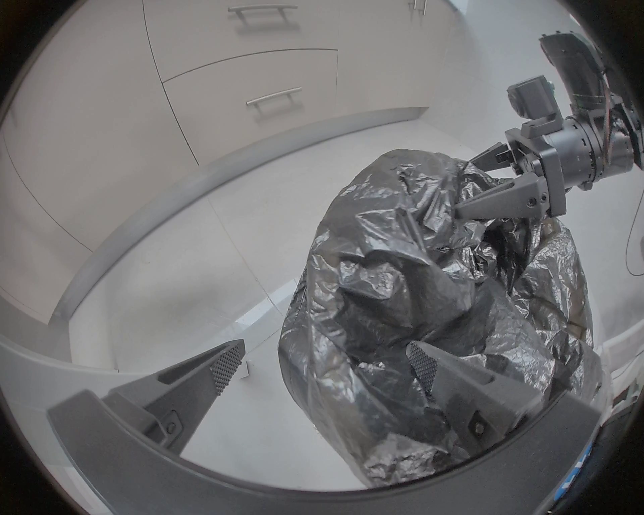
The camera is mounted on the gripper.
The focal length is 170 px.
**Question:** Can you tell how far the point at (211,164) is from the camera?
(A) 192 millimetres
(B) 410 millimetres
(C) 877 millimetres
**Answer:** (B)

**Question:** Is the point at (223,194) nearer to the point the photo was taken from than the point at (194,278)?
(A) Yes
(B) No
**Answer:** (B)

**Question:** How distant is the point at (202,262) from the point at (255,303)?
(A) 170 millimetres
(B) 368 millimetres
(C) 798 millimetres
(D) 1729 millimetres
**Answer:** (A)

**Question:** Is it the case that the point at (255,303) is closer to the camera than the point at (202,181)?
(A) Yes
(B) No
**Answer:** (A)

**Question:** Tell me by how much the point at (202,262) is farther from the camera than the point at (218,315).
(A) 121 millimetres
(B) 55 millimetres
(C) 181 millimetres
(D) 81 millimetres
**Answer:** (B)

